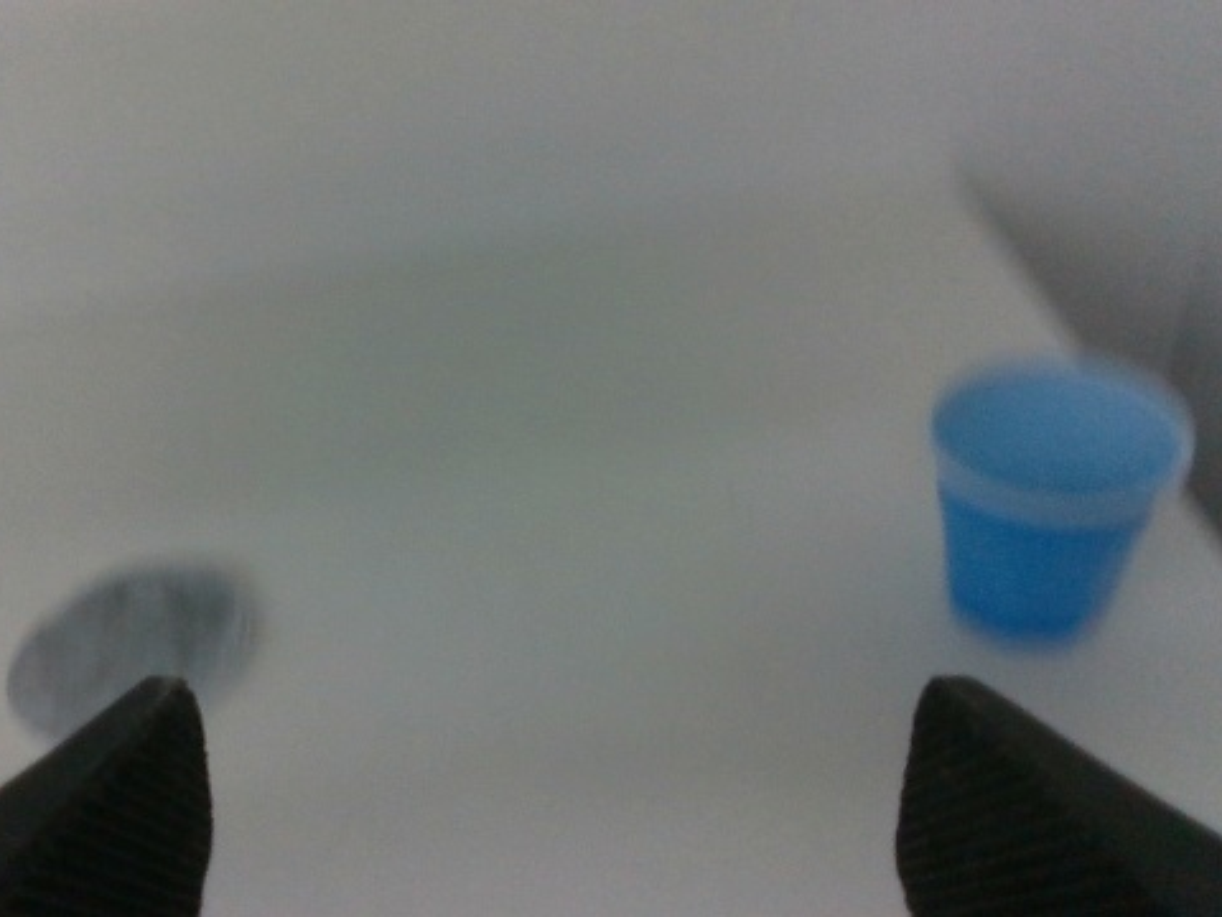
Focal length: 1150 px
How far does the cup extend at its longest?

87 millimetres

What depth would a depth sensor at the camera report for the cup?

358 millimetres

